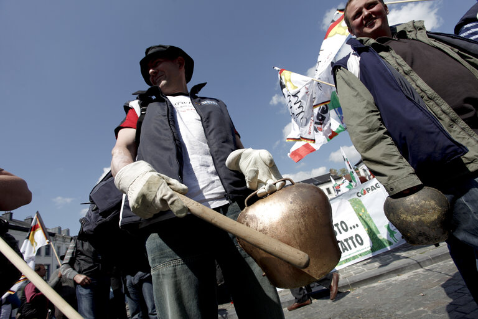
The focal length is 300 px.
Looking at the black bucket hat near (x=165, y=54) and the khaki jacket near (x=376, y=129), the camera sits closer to the khaki jacket.
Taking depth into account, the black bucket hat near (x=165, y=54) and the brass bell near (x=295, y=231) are 1.008 meters apart.
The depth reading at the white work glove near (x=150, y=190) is 0.889 meters.
